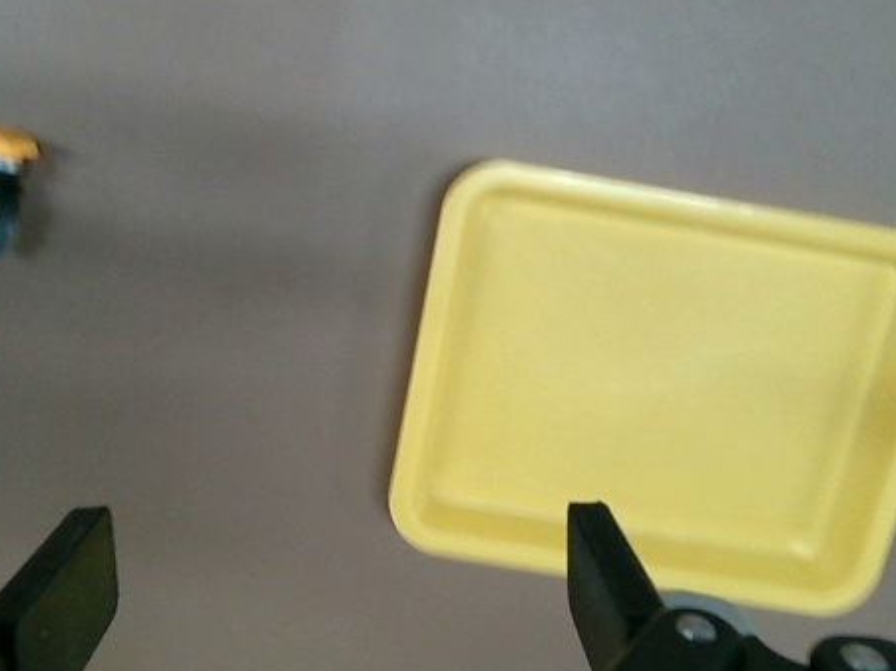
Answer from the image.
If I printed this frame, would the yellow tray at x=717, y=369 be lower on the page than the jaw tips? no
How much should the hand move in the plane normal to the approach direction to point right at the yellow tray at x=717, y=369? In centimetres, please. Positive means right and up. (+23.1, -6.8)
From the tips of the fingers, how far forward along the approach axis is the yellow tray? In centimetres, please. 34.2
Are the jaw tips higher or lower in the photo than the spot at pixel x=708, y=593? higher
